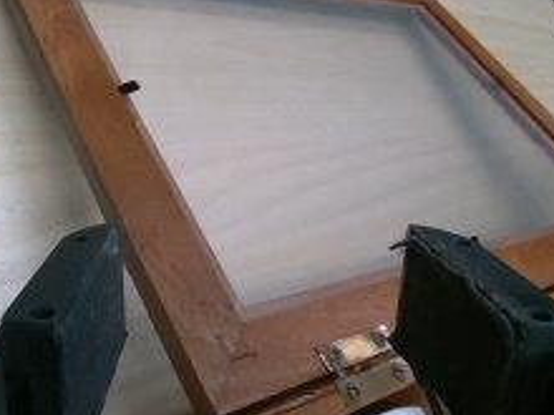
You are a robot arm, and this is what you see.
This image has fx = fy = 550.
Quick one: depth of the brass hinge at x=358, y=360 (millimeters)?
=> Its depth is about 131 millimeters.
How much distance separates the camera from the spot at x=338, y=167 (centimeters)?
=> Approximately 24.6 centimeters.
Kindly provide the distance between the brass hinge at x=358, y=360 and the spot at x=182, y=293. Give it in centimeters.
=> Roughly 4.5 centimeters in a straight line.
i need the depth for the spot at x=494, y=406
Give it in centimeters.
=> The spot at x=494, y=406 sits about 7.6 centimeters away.
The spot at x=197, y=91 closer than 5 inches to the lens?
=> No
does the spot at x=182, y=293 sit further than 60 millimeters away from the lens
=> Yes
